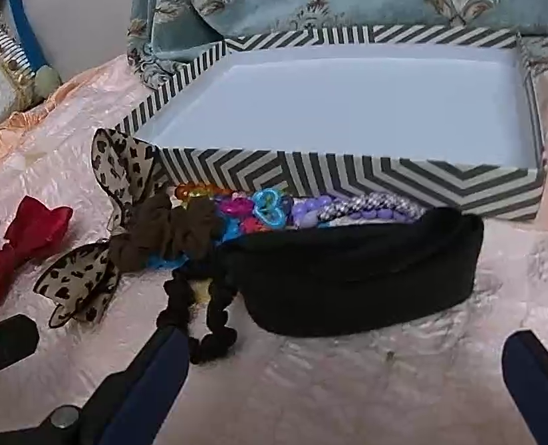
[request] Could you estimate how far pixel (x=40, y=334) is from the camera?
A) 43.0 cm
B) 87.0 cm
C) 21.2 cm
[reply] C) 21.2 cm
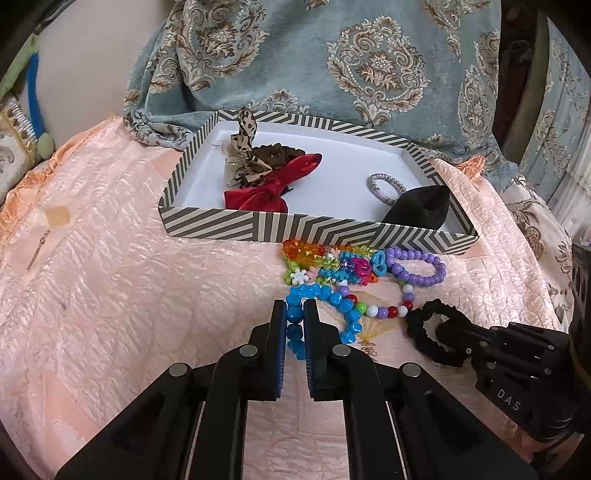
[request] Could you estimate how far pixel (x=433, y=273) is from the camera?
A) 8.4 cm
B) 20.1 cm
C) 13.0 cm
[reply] B) 20.1 cm
